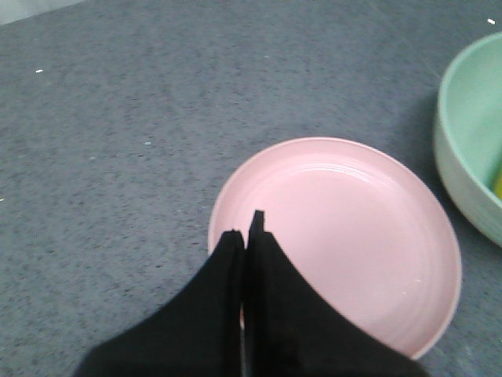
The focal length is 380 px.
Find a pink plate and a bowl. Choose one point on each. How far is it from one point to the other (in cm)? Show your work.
Pink plate: pixel (359, 225), depth ≈ 33.9 cm
Bowl: pixel (467, 127), depth ≈ 35.9 cm
Offset in the image plane ≈ 13.7 cm
Depth offset = 35.9 − 33.9 = 2.0 cm
Straight-line distance = √(offset in the image plane² + depth offset²) = √(13.7² + 2.0²) = 13.8 cm
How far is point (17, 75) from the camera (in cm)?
46.0
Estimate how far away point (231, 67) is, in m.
0.451
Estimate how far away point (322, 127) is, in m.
0.400
